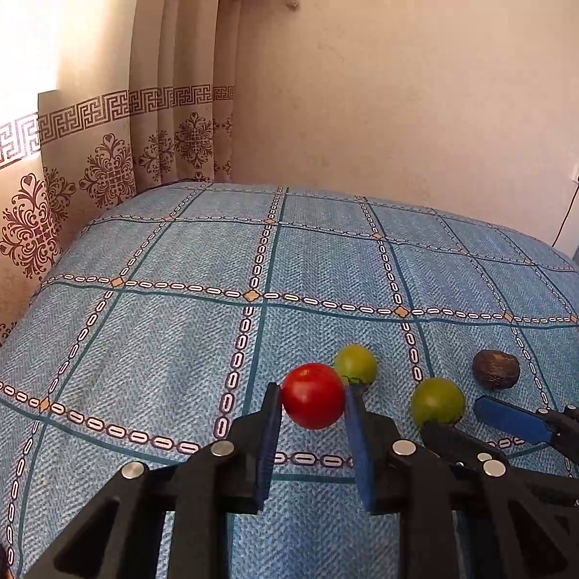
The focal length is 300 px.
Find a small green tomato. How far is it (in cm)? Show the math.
Location: (356, 363)
Endpoints: (333, 362), (377, 365)
Size in the image = sqrt((377 - 333)^2 + (365 - 362)^2) = 44 px
Physical size: about 2.8 cm
Distance = focal length * physical size / size in the image = 300 * 2.8 / 44 = 19.1 cm
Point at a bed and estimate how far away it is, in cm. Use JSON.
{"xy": [168, 301], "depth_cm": 22.0}
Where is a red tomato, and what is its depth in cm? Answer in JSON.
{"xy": [313, 396], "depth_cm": 11.9}
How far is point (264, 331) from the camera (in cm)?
21.3
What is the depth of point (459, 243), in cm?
38.0
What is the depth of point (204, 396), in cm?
17.1
